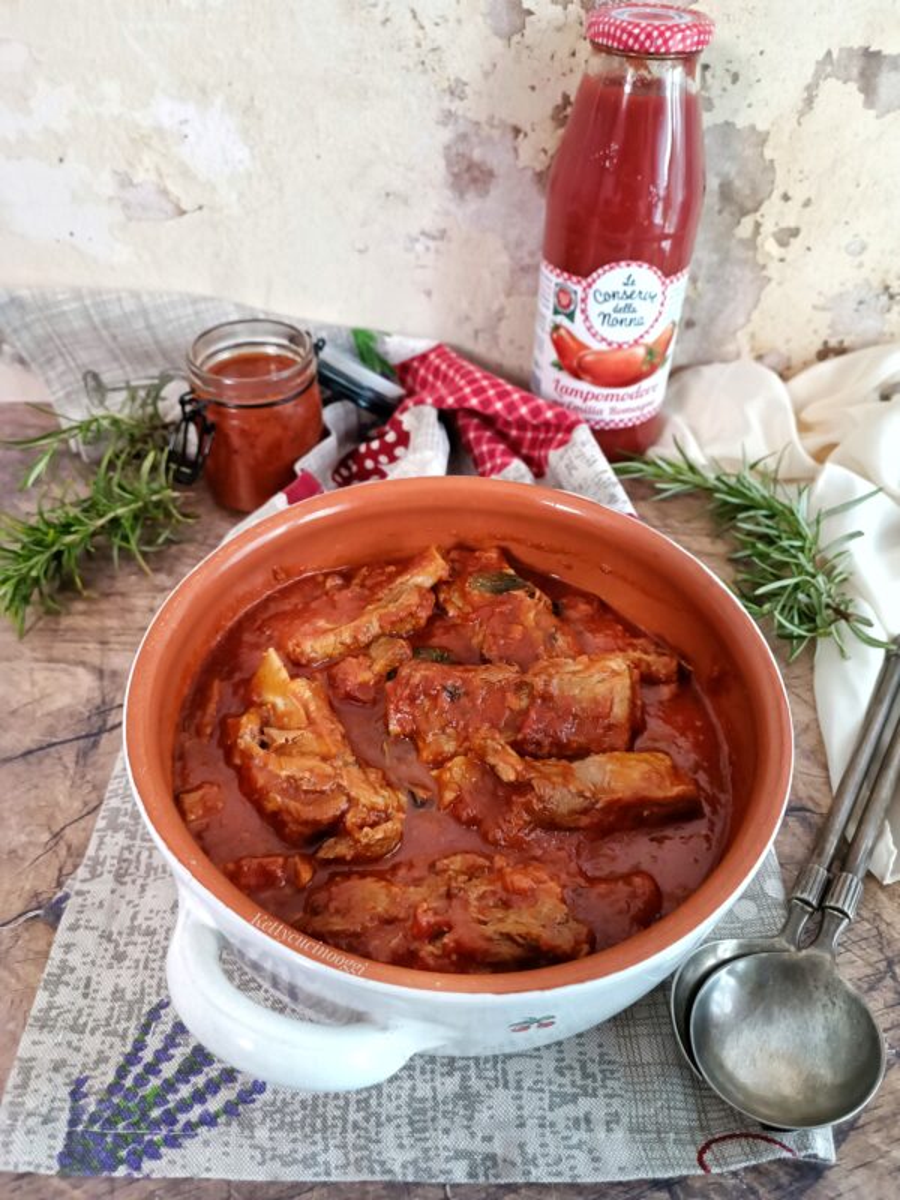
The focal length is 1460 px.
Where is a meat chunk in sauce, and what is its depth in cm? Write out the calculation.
Pixel: (452, 917)
Opposite edges: (308, 911), (587, 926)
Size in pixels = sqrt((587 - 308)**2 + (926 - 911)**2) = 279 px
Actual size ~ 9.8 cm
Distance from the camera = focal length * actual size / size in pixels = 1460 * 9.8 / 279 = 51.3 cm
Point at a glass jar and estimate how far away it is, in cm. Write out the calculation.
Pixel: (252, 407)
Opposite edges: (246, 512), (257, 320)
Size in pixels = sqrt((257 - 246)**2 + (512 - 320)**2) = 192 px
Actual size ~ 9.7 cm
Distance from the camera = focal length * actual size / size in pixels = 1460 * 9.7 / 192 = 73.8 cm
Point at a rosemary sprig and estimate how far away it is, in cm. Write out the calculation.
Pixel: (773, 548)
Opposite edges: (677, 449), (887, 647)
Size in pixels = sqrt((887 - 677)**2 + (647 - 449)**2) = 289 px
Actual size ~ 14.1 cm
Distance from the camera = focal length * actual size / size in pixels = 1460 * 14.1 / 289 = 71.2 cm
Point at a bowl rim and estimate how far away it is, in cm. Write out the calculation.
Pixel: (429, 980)
Opposite edges: (128, 696), (780, 813)
Size in pixels = sqrt((780 - 128)**2 + (813 - 696)**2) = 662 px
Actual size ~ 22.7 cm
Distance from the camera = focal length * actual size / size in pixels = 1460 * 22.7 / 662 = 50.1 cm
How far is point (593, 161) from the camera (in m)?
0.668
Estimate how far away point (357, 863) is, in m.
0.534
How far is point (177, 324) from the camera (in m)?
0.790
